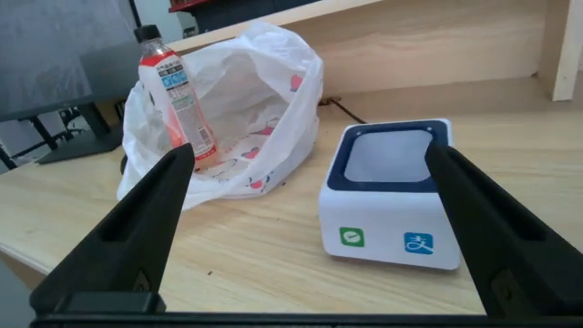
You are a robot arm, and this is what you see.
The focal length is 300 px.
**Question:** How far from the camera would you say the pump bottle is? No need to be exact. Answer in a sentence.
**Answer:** The camera can't see the pump bottle from here.

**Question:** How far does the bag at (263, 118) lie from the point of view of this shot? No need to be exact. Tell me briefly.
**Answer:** Around 0.59 metres.

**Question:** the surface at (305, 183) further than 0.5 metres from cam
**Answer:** No.

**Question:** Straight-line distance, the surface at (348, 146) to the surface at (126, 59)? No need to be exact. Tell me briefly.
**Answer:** About 0.62 metres apart.

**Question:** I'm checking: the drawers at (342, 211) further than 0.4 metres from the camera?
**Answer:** This photo doesn't show any drawers.

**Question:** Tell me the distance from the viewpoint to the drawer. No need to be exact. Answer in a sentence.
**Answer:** I'd need a view that shows the drawer, and this one doesn't.

